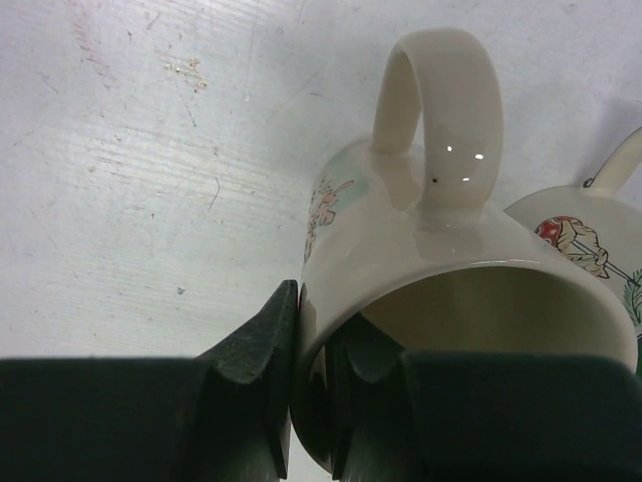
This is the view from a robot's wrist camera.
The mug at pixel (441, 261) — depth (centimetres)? It's about 8.4 centimetres away.
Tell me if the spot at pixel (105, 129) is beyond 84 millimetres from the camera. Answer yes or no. yes
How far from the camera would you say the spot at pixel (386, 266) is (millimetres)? Maybe 90 millimetres.
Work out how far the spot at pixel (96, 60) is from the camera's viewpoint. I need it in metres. Around 0.184 metres.
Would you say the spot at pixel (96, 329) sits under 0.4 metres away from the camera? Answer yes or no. yes
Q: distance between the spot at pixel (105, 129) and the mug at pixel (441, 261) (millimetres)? That's roughly 187 millimetres.
